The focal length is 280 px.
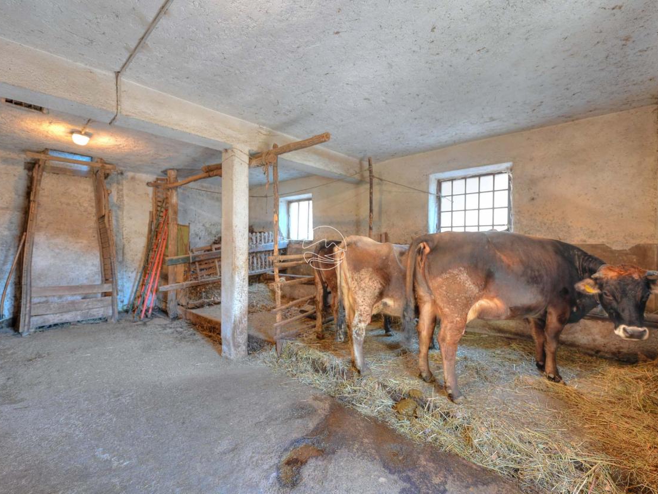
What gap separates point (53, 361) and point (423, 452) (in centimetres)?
434

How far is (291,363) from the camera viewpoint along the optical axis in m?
3.38

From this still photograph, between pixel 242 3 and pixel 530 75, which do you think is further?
pixel 530 75

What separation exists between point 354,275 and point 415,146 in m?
2.68

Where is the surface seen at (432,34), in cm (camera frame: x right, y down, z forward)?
(77, -158, 209)

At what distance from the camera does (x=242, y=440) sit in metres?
2.12

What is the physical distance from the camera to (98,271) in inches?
219

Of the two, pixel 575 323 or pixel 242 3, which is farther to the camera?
pixel 575 323

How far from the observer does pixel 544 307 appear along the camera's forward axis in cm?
270

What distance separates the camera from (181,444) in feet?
6.79

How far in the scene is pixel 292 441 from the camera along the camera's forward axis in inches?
83.3

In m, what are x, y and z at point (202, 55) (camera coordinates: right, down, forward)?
(-1.06, -1.60, 2.31)

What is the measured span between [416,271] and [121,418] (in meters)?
2.91

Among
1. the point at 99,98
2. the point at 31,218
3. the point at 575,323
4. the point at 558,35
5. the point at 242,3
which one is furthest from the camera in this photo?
the point at 31,218

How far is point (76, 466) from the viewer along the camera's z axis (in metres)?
1.86

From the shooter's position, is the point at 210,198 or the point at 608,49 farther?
the point at 210,198

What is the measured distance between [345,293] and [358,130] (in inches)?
89.2

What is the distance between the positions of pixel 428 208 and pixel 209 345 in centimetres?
409

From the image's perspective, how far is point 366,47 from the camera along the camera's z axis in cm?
222

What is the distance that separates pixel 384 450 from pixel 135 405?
2236 mm

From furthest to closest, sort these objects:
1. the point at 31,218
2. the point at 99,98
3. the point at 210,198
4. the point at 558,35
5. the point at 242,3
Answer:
the point at 210,198 > the point at 31,218 > the point at 99,98 > the point at 558,35 > the point at 242,3

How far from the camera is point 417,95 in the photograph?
2978 mm

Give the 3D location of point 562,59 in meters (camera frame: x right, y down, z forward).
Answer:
(1.96, -1.58, 2.38)
